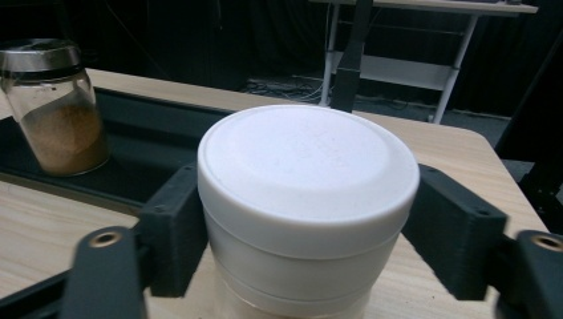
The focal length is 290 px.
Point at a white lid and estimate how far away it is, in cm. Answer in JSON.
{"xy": [306, 165], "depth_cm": 7.4}
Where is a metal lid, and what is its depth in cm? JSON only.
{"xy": [40, 59], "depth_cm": 22.3}
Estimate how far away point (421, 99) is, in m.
2.207
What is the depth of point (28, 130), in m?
0.251
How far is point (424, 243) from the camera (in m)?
0.083
